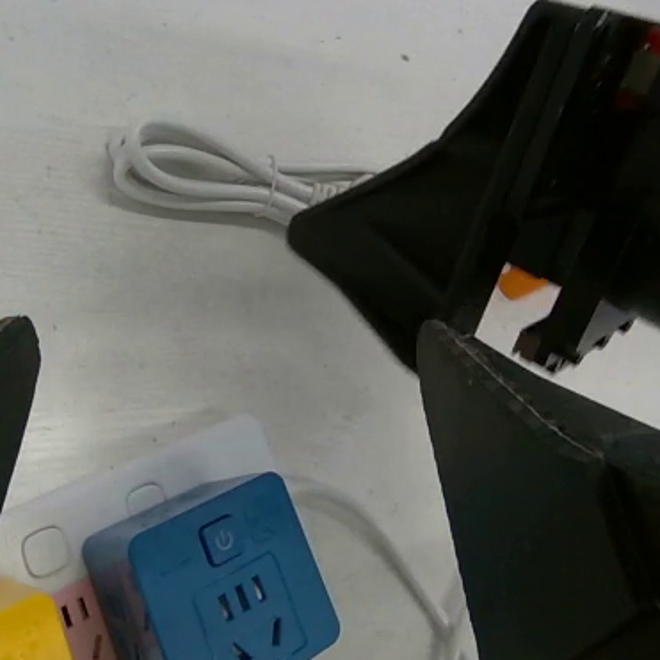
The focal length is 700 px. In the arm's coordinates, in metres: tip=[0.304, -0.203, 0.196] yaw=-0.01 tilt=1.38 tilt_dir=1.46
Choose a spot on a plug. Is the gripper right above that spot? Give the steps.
Plug: pixel (210, 584)
Spot straight below the gripper: (33, 466)
Offset right in the image ≈ 0.040 m
Offset up in the image ≈ -0.046 m
Image right, in the arm's axes = (cos(yaw), sin(yaw)) = (cos(-0.01), sin(-0.01)) = (1.000, -0.010)
Image up, in the arm's axes = (-sin(yaw), cos(yaw)) = (0.010, 1.000)
Move = offset right · image right + offset up · image up = 0.040 · (1.000, -0.010) + (-0.046) · (0.010, 1.000) = (0.040, -0.046) m
Target = tip + move = (0.304, -0.203) + (0.040, -0.046) = (0.344, -0.249) m
Distance to move = √(0.040² + (-0.046)²) = 0.061 m
Lined up (within 0.02 m)? 0.061 ≥ 0.02, so no
